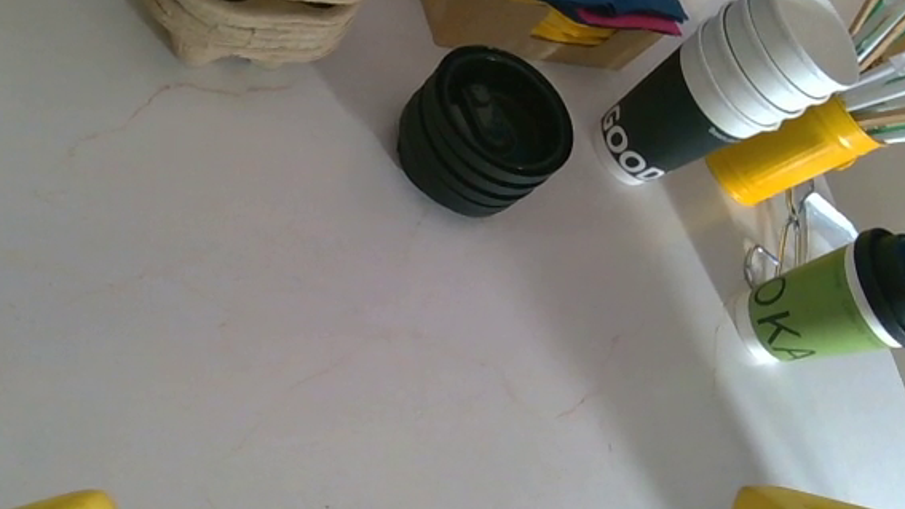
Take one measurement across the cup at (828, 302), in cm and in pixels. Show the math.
True size ≈ 7.2 cm
Endpoints: (824, 256), (834, 354)
Size in pixels = √((834 − 824)² + (354 − 256)²) = 99 px
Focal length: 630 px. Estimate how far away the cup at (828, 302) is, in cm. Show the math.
Distance from the camera = focal length × true size ÷ size in pixels = 630 × 7.2 ÷ 99 = 45.8 cm
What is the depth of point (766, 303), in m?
0.490
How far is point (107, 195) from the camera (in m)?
0.288
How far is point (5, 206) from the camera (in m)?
0.265
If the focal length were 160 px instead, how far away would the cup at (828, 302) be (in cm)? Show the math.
Distance from the camera = focal length × true size ÷ size in pixels = 160 × 7.2 ÷ 99 = 11.6 cm
